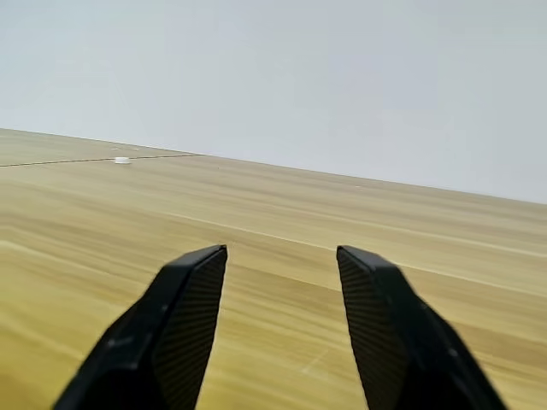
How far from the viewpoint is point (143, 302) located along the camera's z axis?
0.061 m

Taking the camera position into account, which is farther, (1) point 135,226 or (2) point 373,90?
(2) point 373,90

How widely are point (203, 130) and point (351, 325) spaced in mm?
639

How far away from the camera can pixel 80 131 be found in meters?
0.723

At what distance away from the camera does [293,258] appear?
0.242 metres

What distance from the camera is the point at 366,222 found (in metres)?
0.347

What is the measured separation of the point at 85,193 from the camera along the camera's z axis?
1.134 ft

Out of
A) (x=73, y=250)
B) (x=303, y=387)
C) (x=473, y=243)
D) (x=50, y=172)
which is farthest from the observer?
(x=50, y=172)

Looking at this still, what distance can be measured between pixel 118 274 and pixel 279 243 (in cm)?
14.5

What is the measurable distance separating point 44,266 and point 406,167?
1.943 feet

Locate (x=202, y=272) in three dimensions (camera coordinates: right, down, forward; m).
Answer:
(-0.022, 0.015, 0.076)

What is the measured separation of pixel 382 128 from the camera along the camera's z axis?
1.756 feet

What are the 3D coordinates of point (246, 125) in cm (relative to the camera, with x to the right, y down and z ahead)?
(-7.1, -22.4, 60.1)

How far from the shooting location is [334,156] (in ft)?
1.901

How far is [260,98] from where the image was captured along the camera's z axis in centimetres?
57.7

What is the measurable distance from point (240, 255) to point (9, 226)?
0.225 meters

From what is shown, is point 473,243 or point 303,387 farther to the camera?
point 473,243
